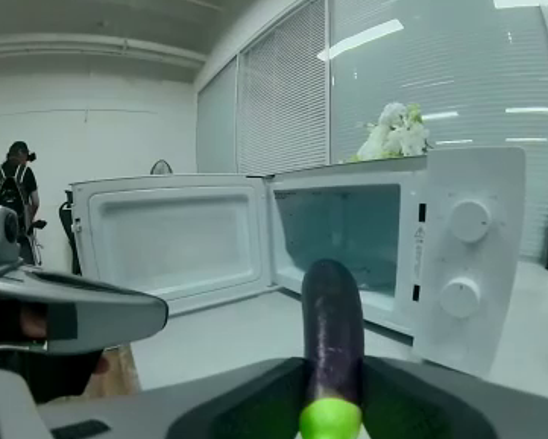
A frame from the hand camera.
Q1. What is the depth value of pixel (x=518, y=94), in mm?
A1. 478

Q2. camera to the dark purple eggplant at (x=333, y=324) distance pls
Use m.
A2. 0.112

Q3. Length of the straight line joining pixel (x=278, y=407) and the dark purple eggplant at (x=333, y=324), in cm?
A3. 5.1

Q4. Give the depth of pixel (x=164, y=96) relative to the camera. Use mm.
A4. 2759

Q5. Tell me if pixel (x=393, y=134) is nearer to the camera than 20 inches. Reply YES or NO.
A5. YES

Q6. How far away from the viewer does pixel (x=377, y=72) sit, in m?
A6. 0.946

